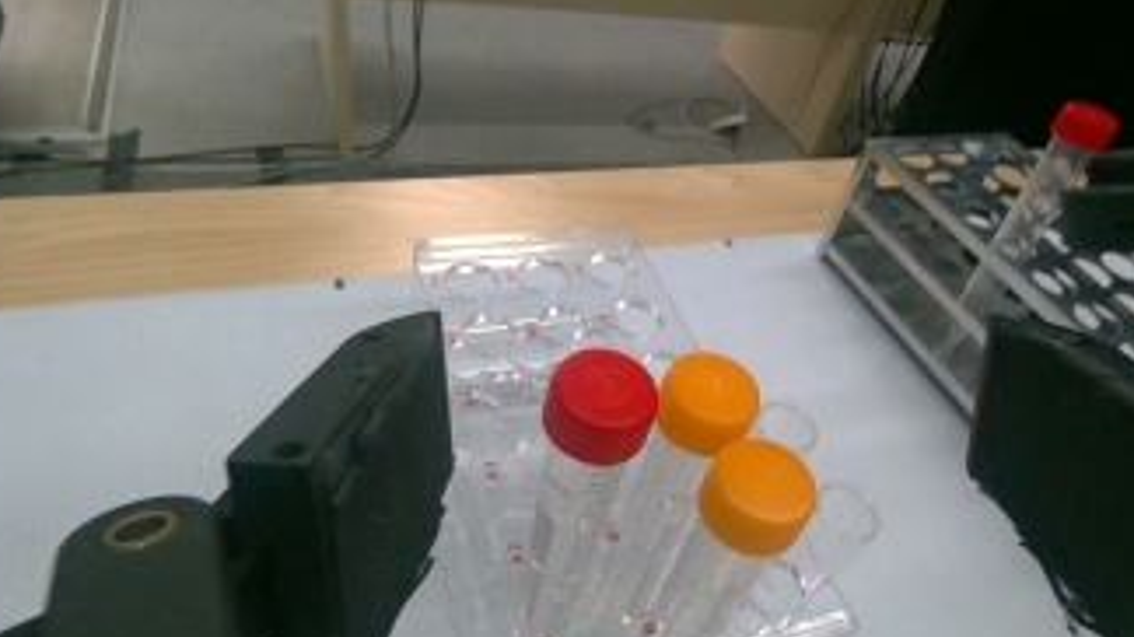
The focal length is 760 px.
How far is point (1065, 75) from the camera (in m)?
1.243
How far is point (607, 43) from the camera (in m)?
2.266
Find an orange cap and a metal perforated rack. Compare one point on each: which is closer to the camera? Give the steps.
Orange cap: pixel (761, 498), depth ≈ 14.1 cm
Metal perforated rack: pixel (936, 183), depth ≈ 35.5 cm
Compare the depths: 14.1 < 35.5
Closer to the camera: orange cap
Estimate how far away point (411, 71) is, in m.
1.871
